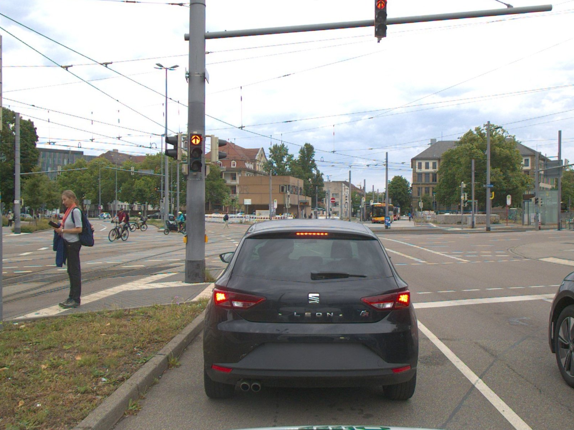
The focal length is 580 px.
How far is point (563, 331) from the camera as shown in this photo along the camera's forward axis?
17.8 feet

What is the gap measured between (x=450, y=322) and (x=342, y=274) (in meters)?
4.70

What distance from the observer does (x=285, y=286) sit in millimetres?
4214

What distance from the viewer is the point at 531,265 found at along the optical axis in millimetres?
19161

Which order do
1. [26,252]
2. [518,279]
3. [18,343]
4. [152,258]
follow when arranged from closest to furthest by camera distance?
[18,343]
[518,279]
[152,258]
[26,252]

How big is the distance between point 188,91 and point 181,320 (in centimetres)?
693

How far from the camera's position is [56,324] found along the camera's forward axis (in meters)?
7.72

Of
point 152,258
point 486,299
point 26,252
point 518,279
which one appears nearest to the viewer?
point 486,299

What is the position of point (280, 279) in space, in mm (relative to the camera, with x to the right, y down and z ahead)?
(-46, 453, 4264)

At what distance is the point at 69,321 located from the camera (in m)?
7.71

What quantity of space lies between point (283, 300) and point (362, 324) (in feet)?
1.97

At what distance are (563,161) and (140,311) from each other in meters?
50.4

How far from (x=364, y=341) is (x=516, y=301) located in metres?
7.48

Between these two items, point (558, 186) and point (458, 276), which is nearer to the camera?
point (458, 276)

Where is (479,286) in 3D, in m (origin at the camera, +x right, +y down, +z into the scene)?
(4.37, 1.55, 12.98)

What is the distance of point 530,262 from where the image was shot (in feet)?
67.7

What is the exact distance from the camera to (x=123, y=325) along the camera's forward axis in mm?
7447

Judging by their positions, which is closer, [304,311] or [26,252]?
[304,311]

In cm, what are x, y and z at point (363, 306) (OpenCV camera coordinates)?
(57, 65, 430)

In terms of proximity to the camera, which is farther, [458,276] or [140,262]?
[140,262]

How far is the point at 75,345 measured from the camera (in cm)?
635

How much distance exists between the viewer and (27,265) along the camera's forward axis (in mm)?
18790

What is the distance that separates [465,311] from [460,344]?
8.76ft
